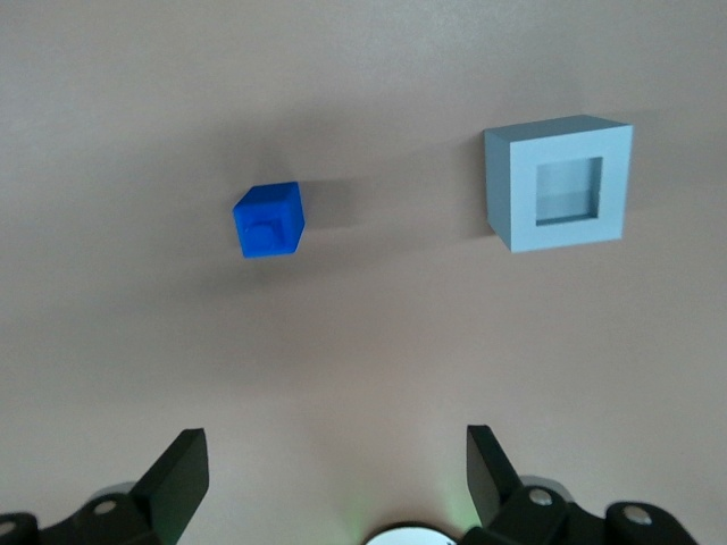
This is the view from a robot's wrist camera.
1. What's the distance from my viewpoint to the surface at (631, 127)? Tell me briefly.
In this image, the depth of the surface at (631, 127) is roughly 31.9 centimeters.
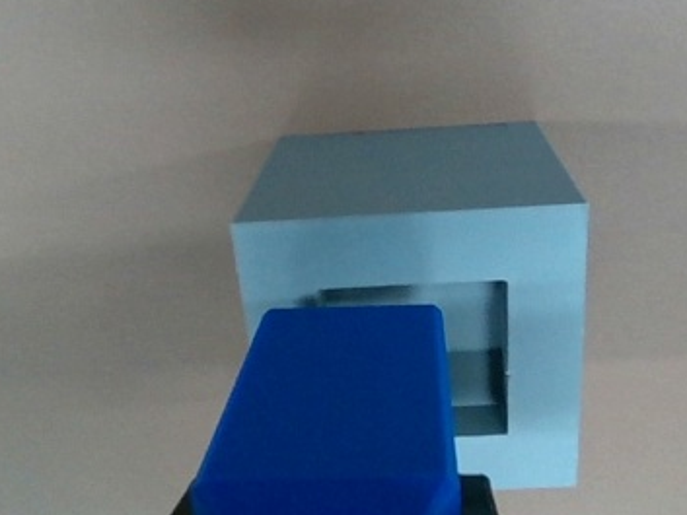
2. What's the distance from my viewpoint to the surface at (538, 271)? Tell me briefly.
In this image, the depth of the surface at (538, 271) is roughly 19.4 centimeters.
